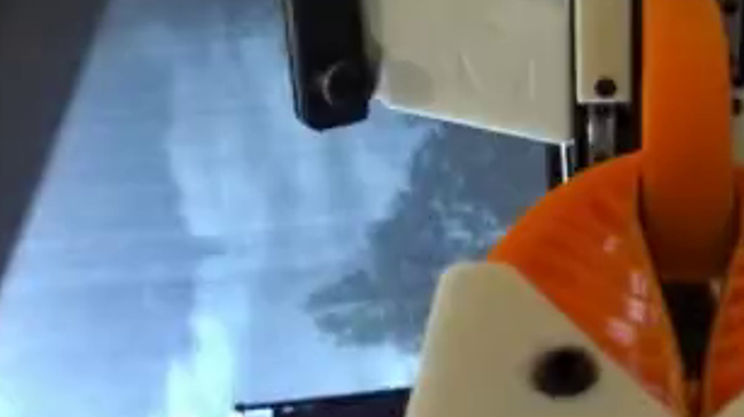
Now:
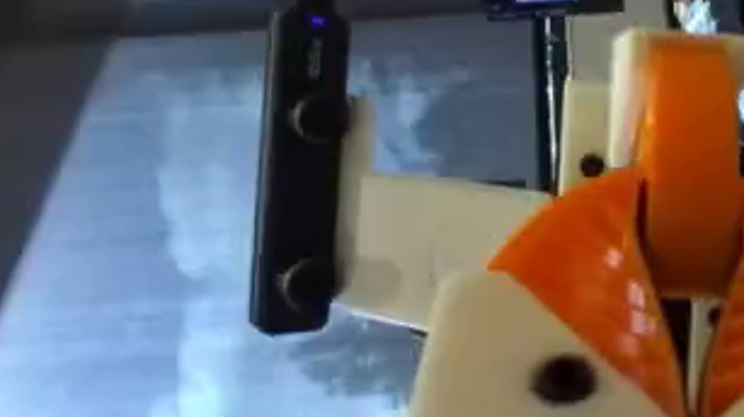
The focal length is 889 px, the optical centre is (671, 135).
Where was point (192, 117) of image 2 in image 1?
[201, 55]
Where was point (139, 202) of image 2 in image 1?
[149, 135]
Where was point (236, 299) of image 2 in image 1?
[249, 228]
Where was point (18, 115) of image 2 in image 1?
[25, 52]
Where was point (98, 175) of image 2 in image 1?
[108, 110]
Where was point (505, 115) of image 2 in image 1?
hidden
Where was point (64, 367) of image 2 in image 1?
[84, 294]
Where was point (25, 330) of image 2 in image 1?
[44, 260]
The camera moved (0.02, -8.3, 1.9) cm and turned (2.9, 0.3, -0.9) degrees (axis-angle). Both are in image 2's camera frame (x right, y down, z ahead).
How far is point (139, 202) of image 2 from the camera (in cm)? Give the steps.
Match in image 1: (149, 135)
Lens distortion: small
Without the rotation = (149, 135) rotated by (-2.9, -0.3, 0.9) degrees = (142, 172)
Shift in y = 172 − 202 = -30 px
Pixels from centre = 172 − 135 = 37 px
Depth = (focal length × move down − pixels from centre × move ahead) ÷ shift = (889 × (-8.3) − 37 × 1.9) ÷ (-30) = (-7378.7 − 70.3) ÷ (-30) = -7449 ÷ (-30) = 248.3 cm
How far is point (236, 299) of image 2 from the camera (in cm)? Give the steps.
Match in image 1: (249, 228)
Lens distortion: small
Without the rotation = (249, 228) rotated by (-2.9, -0.3, 0.9) degrees = (239, 267)
Shift in y = 267 − 299 = -32 px
Pixels from centre = 267 − 135 = 132 px
Depth = (focal length × move down − pixels from centre × move ahead) ÷ shift = (889 × (-8.3) − 132 × 1.9) ÷ (-32) = (-7378.7 − 250.8) ÷ (-32) = -7629.5 ÷ (-32) = 238.4 cm
